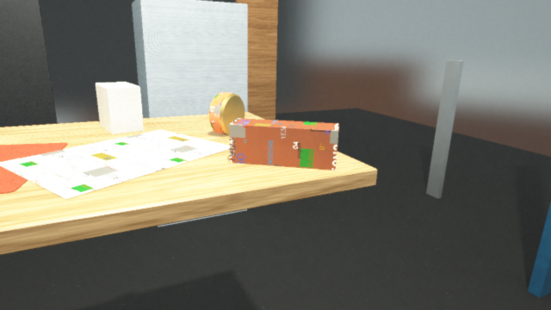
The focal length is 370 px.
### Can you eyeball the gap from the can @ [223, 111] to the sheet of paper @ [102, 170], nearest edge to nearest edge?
0.037 metres

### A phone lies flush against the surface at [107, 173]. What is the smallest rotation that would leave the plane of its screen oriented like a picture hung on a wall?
90°

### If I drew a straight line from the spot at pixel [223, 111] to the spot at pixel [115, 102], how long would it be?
0.217 metres

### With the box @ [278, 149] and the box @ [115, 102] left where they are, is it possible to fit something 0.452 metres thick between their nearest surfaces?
No

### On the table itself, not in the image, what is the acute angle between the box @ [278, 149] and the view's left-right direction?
10°

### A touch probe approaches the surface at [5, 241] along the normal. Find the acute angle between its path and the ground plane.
0°

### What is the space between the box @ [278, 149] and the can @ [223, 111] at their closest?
0.107 metres

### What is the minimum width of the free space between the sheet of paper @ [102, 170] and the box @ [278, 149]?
0.030 metres

